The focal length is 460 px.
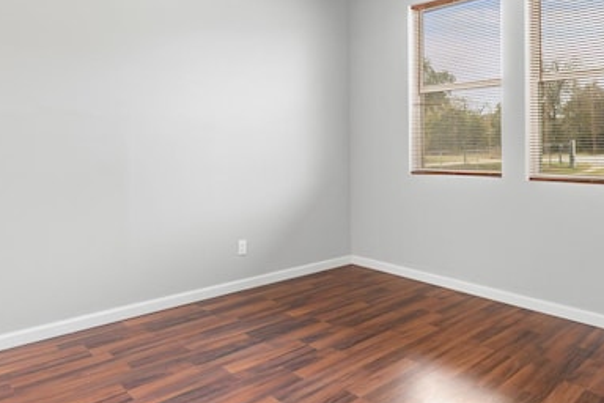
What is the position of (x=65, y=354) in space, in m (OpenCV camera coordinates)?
(-1.33, 0.86, 2.96)

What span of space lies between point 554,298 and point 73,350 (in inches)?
123

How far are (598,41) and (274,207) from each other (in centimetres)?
287

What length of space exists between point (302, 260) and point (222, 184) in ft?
3.65

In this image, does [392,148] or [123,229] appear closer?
[123,229]

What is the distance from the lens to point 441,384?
2.33 meters

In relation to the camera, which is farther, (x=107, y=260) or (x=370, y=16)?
(x=370, y=16)

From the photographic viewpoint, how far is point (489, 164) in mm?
3500

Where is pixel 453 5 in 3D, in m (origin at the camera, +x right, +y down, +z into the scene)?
(1.31, -1.70, 3.66)

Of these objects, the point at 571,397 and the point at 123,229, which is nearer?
the point at 571,397

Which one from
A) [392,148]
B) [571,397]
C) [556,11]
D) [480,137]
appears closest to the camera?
[571,397]

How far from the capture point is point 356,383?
240cm

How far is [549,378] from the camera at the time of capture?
7.56ft

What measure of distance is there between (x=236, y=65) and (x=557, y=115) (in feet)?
8.41

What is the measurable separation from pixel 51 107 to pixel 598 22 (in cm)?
362

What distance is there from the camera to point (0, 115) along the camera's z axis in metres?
2.92

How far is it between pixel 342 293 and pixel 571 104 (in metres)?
2.29

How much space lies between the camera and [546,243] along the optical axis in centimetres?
312

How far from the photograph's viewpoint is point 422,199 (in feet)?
13.2

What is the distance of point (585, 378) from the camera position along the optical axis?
7.47 feet

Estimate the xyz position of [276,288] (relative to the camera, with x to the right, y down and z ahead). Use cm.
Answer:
(-19, 72, 406)

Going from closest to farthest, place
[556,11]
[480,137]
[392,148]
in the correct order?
[556,11], [480,137], [392,148]

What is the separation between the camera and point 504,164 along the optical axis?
3.33 m
